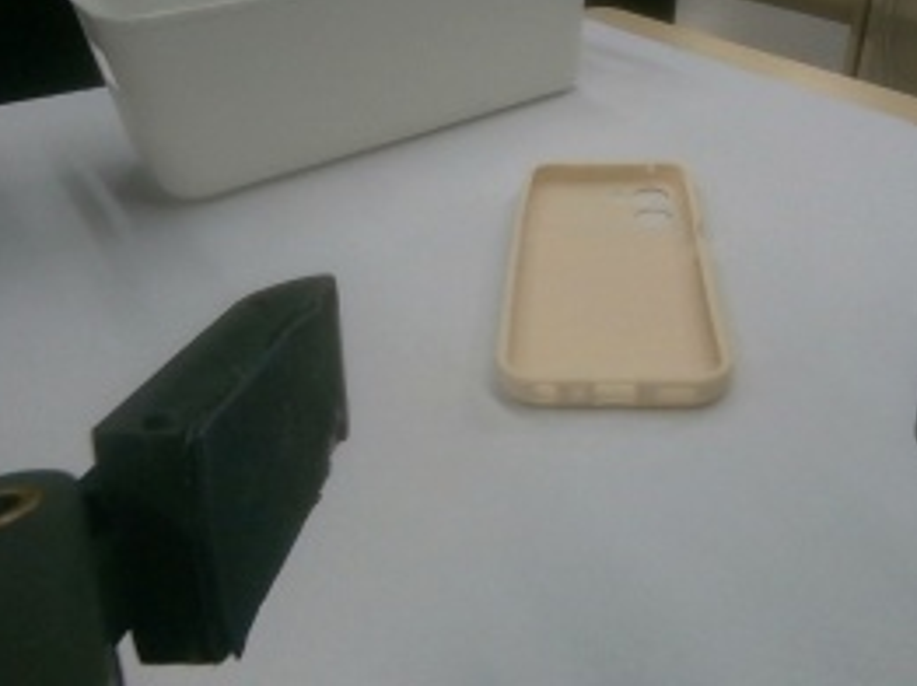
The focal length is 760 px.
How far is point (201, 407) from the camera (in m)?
0.065
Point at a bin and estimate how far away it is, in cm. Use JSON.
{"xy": [351, 43], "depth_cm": 38.8}
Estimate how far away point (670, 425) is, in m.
0.252
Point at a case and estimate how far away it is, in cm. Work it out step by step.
Position in the image: (617, 281)
Edges: (505, 285), (715, 285)
Apparent size = 715 - 505 = 210 px
Real size ~ 8.6 cm
Distance = focal length * real size / apparent size = 760 * 8.6 / 210 = 31.1 cm
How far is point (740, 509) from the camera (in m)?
0.223
